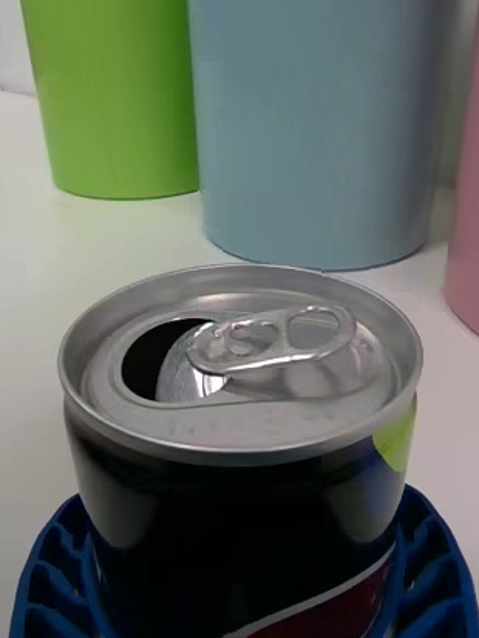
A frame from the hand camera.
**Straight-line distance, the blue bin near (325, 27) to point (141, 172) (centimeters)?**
Straight line: 20.4 cm.

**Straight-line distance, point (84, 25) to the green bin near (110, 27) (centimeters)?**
Straight line: 1.8 cm.

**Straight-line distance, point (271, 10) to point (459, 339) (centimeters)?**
Straight line: 18.2 cm.

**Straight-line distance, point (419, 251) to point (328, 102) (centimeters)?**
Straight line: 11.7 cm.

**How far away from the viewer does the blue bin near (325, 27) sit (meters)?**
Maybe 0.284 m.

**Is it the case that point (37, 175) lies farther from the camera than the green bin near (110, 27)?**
yes

